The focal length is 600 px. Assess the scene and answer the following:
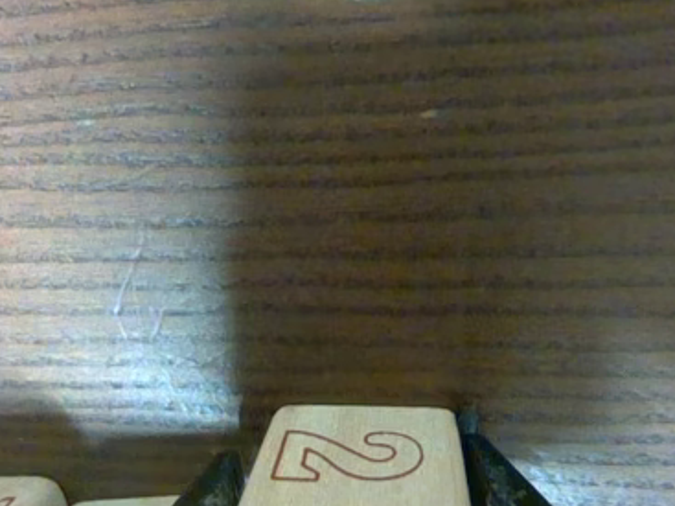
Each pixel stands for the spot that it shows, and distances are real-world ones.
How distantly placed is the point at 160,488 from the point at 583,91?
9.3 centimetres

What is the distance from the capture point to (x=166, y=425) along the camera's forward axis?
3.95 inches

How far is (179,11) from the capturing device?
8.4 cm

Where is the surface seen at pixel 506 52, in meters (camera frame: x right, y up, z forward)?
(0.023, 0.027, 0.081)

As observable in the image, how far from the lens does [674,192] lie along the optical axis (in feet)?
0.271

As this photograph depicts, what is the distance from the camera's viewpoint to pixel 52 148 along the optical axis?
0.091 metres

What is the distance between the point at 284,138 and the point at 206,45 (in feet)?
0.055

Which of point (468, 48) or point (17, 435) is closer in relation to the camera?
point (468, 48)

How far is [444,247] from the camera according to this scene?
0.288ft

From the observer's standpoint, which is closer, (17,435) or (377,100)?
(377,100)

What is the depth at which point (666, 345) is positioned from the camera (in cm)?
8.8

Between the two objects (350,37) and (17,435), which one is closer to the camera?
(350,37)

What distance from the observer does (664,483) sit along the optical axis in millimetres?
93

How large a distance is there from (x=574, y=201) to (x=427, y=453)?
0.042 meters

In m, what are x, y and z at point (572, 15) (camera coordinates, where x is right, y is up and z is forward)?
(0.031, 0.031, 0.079)

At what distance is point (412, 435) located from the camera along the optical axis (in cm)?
8.9

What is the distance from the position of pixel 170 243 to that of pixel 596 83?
65 mm

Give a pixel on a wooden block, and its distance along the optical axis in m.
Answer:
(352,475), 0.081 m
